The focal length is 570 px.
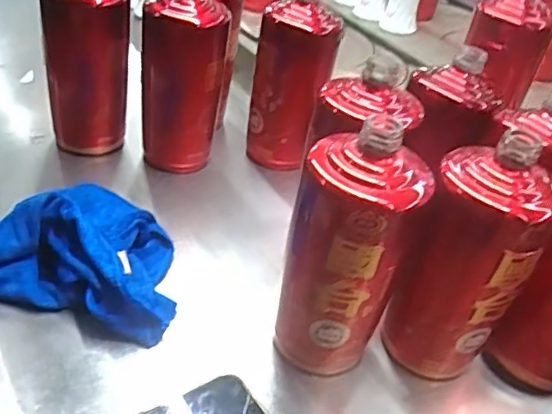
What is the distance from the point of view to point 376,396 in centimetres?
42.9

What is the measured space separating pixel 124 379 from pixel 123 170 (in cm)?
29.4

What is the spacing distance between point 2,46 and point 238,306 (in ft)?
3.340

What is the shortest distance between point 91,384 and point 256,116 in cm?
34.6

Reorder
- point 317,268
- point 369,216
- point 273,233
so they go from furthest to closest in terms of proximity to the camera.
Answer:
1. point 273,233
2. point 317,268
3. point 369,216

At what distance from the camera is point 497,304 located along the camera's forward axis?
0.394 metres

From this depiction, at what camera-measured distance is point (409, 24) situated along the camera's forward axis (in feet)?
2.951

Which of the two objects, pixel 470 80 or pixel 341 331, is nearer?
pixel 341 331

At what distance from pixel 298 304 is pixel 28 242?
0.218m

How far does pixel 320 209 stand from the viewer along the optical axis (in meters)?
0.369

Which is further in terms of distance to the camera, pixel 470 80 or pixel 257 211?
pixel 257 211

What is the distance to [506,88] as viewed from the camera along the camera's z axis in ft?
2.003

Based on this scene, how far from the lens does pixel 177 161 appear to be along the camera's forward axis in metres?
0.619

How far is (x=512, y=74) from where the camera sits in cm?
59.9

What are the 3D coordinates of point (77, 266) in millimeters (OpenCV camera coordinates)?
(-153, 46, 439)

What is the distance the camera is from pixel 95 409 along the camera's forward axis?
385mm

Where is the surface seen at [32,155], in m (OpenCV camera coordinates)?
(-0.646, -0.136, 1.513)

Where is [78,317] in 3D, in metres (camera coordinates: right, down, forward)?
(-0.151, 0.084, 0.434)

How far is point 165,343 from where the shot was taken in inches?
17.46

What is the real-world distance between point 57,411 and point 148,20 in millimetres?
356

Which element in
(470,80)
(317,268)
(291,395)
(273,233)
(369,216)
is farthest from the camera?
(273,233)

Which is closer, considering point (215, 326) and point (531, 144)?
point (531, 144)

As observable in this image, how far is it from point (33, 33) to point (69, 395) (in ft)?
3.209
